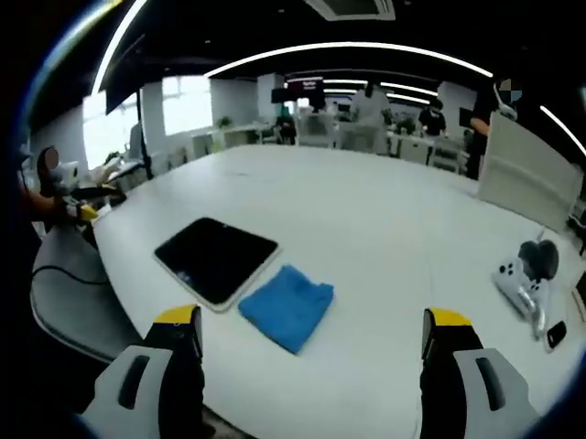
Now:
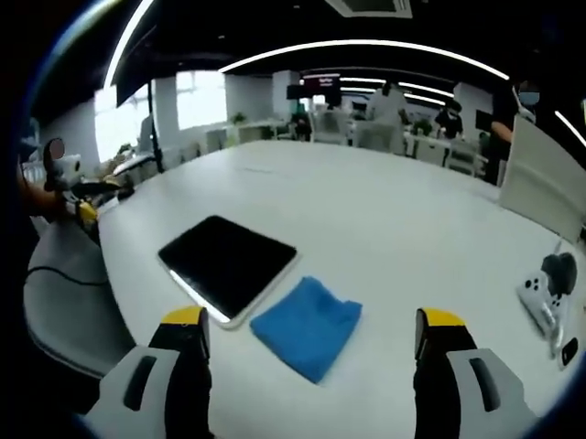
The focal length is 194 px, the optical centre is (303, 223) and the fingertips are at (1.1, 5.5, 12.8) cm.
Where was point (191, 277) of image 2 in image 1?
[185, 271]
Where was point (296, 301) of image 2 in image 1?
[277, 286]
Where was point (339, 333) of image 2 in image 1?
[314, 311]
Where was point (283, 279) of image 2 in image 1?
[265, 268]
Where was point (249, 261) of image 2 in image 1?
[236, 255]
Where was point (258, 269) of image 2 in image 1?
[244, 261]
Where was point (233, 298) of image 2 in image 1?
[222, 286]
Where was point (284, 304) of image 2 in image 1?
[267, 288]
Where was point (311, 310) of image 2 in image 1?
[290, 293]
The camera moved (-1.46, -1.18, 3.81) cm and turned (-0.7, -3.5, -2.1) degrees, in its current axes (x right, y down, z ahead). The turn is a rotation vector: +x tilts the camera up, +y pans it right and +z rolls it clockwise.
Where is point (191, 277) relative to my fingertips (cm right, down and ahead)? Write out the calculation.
Match in image 1: (185, 271)
Lens distortion: too large to triangulate
Depth by eye ≈ 24.6 cm
Right of the camera ≈ -16.6 cm
Down from the camera ≈ 8.0 cm
Offset = (right, down, depth) - fingertips = (-16.6, 8.0, 24.6) - (1.1, 5.5, 12.8) = (-17.7, 2.5, 11.8) cm
Would closing now pinch that exact spot? no
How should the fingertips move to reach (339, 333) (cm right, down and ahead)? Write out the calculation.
Match in image 1: (314, 311)
Lens distortion: too large to triangulate
Depth by eye ≈ 17.6 cm
Right of the camera ≈ 3.7 cm
Down from the camera ≈ 11.4 cm
Offset = (right, down, depth) - fingertips = (3.7, 11.4, 17.6) - (1.1, 5.5, 12.8) = (2.6, 5.9, 4.8) cm
Would closing now pinch that exact spot? no
